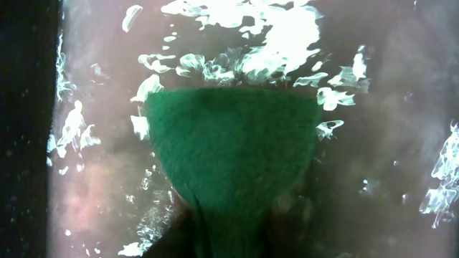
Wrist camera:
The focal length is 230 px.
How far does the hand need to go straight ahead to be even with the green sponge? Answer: approx. 12 millimeters
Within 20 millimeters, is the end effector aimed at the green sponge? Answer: no
